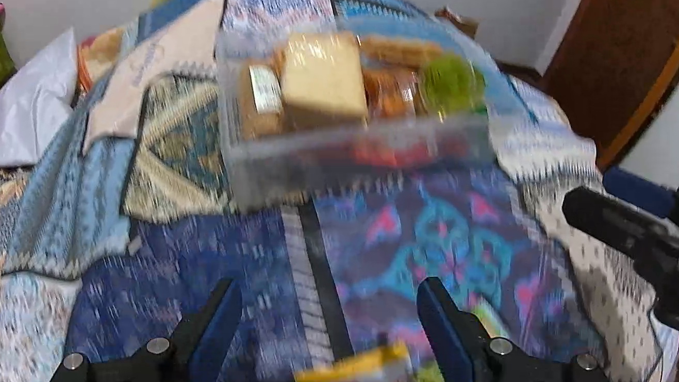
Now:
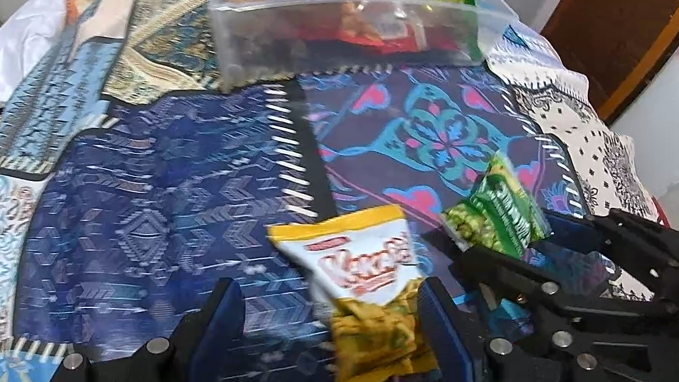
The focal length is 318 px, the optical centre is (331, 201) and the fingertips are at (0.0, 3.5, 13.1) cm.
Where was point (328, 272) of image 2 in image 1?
out of view
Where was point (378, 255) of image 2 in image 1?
out of view
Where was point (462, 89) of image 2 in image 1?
[470, 200]
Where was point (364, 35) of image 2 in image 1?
[376, 152]
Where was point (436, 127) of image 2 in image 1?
[444, 249]
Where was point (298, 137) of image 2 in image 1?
[316, 274]
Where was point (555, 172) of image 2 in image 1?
[554, 281]
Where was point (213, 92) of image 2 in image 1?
[231, 215]
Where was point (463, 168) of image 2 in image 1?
[467, 292]
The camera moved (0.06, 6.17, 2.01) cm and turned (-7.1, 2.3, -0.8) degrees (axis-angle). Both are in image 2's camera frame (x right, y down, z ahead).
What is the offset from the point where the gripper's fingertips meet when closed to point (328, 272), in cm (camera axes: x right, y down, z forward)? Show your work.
In image 1: out of view, so can't triangulate
Estimated depth ~ 12.1 cm
Right of the camera = (x - centre x) * depth / focal length = (328 - 331) * 12.1 / 318 = -0.1 cm
Down from the camera = (y - centre y) * depth / focal length = (272 - 201) * 12.1 / 318 = 2.7 cm
Offset = (right, down, depth) - fingertips = (-0.1, 2.7, 12.1) - (0.0, 3.5, 13.1) = (-0.1, -0.8, -1.0) cm
Between the fingers? yes
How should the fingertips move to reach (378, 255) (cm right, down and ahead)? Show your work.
In image 1: out of view, so can't triangulate
Estimated depth ~ 13.2 cm
Right of the camera = (x - centre x) * depth / focal length = (378 - 331) * 13.2 / 318 = 2.0 cm
Down from the camera = (y - centre y) * depth / focal length = (255 - 201) * 13.2 / 318 = 2.2 cm
Offset = (right, down, depth) - fingertips = (2.0, 2.2, 13.2) - (0.0, 3.5, 13.1) = (2.0, -1.3, 0.1) cm
Between the fingers? maybe
